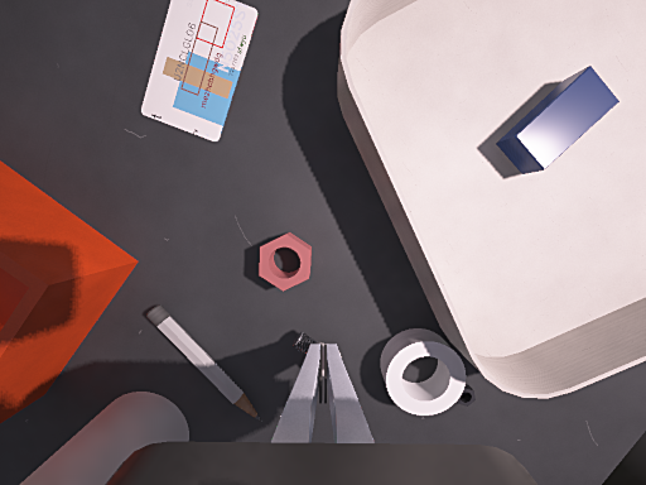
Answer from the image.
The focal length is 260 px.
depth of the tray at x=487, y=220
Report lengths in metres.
The z-distance from the camera to the tray at x=487, y=220 is 0.177 m.
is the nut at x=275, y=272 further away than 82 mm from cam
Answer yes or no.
yes
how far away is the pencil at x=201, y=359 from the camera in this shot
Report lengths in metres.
The camera sees the pencil at x=201, y=359 at a depth of 0.183 m.
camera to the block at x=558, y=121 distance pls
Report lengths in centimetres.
The block at x=558, y=121 sits 15.1 cm from the camera.
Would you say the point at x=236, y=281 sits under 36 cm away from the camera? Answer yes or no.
yes
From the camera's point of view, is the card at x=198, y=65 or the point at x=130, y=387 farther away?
Measured from the camera, the farther of the point at x=130, y=387 and the card at x=198, y=65 is the point at x=130, y=387.
